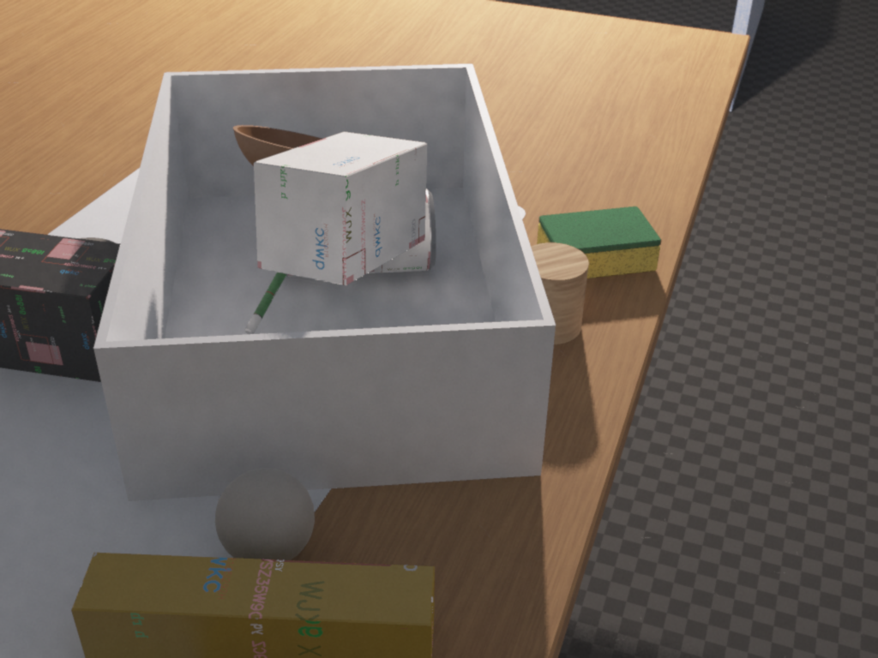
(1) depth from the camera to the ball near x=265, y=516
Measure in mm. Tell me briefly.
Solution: That's 590 mm.
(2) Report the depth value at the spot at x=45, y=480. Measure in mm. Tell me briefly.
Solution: Close to 679 mm.
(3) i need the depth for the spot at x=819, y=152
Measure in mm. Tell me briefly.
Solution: About 2521 mm from the camera.
